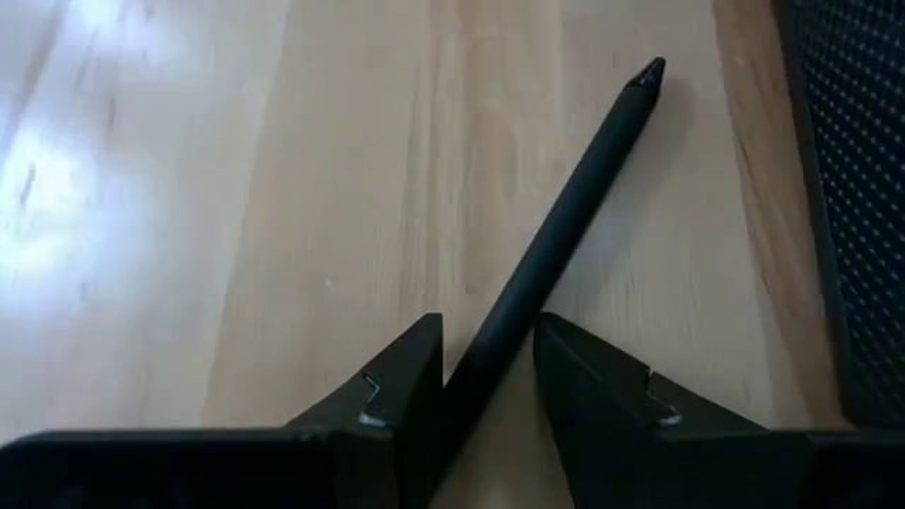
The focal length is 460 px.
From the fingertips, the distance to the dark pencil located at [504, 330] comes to 0.016 m.
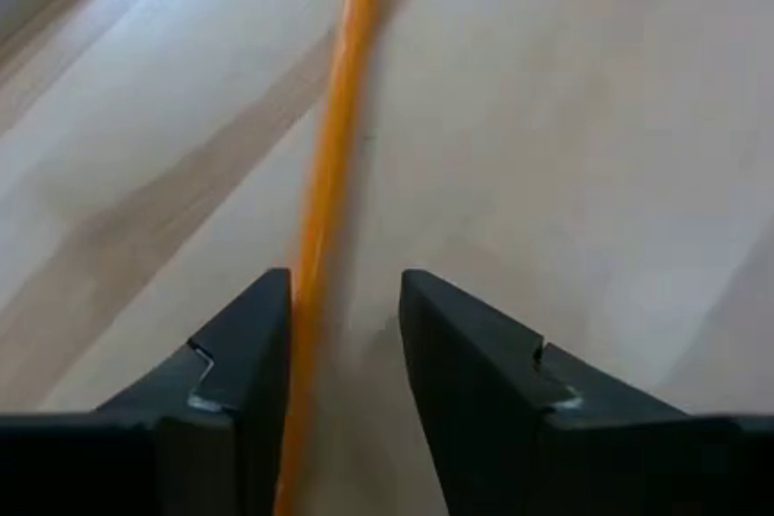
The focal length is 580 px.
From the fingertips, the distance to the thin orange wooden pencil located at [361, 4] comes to 0.070 m.
